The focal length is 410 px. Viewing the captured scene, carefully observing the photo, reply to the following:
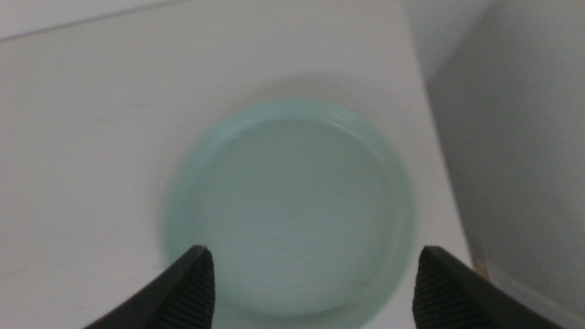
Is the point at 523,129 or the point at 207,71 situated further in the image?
the point at 523,129

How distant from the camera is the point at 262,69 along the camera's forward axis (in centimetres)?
34.0

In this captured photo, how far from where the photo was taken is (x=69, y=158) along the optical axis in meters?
0.335

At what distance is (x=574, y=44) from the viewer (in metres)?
0.346

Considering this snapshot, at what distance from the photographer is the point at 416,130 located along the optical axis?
1.062 ft

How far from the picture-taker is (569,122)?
14.82 inches

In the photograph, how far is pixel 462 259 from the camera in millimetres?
302

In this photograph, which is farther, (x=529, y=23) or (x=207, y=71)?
(x=529, y=23)

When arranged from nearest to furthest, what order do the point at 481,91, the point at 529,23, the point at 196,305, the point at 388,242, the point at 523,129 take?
the point at 196,305
the point at 388,242
the point at 529,23
the point at 523,129
the point at 481,91

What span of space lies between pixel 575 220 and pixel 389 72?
0.256 meters

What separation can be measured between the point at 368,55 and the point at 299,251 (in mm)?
167

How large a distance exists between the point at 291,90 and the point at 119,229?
17.4 centimetres

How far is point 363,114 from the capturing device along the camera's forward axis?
1.079 ft

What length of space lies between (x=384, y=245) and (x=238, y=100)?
161 mm

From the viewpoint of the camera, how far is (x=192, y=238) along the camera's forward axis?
1.038ft

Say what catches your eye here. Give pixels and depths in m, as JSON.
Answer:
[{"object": "mint bowl", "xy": [291, 212], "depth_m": 0.317}]

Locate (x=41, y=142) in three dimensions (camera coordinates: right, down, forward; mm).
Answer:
(-200, -20, 339)

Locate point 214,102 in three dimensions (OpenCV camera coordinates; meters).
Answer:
(-0.059, -0.052, 0.336)
